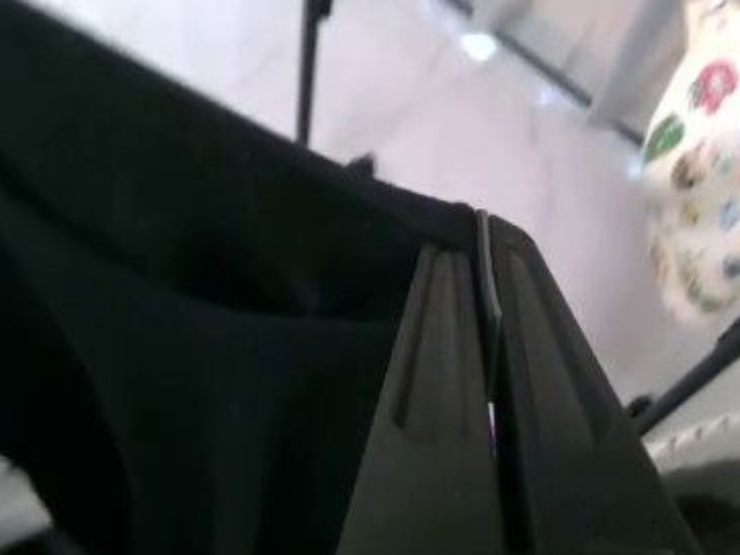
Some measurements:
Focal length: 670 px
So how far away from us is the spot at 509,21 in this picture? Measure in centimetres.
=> Around 164.5 centimetres.
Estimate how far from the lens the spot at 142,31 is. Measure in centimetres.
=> Around 153.6 centimetres.
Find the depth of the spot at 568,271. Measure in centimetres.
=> Estimated at 131.7 centimetres.
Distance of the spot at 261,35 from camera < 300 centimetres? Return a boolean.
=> True
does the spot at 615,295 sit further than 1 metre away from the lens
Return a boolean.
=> True
